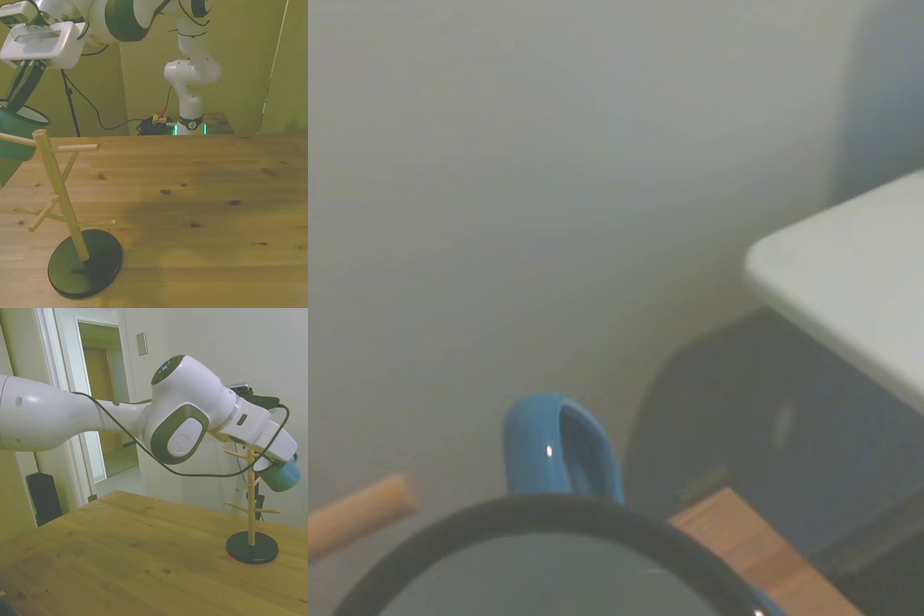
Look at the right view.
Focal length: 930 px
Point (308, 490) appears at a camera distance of 73.4cm.
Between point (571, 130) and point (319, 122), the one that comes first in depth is point (319, 122).
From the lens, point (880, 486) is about 129.2cm away.
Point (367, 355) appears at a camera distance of 69.8cm.
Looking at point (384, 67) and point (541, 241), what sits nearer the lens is point (384, 67).
